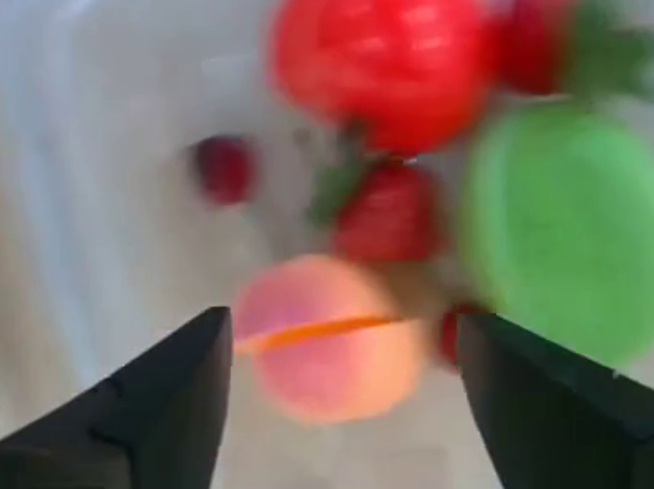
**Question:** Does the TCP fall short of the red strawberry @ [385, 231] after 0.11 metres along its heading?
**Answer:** No

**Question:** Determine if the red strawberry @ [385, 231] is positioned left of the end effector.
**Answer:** No

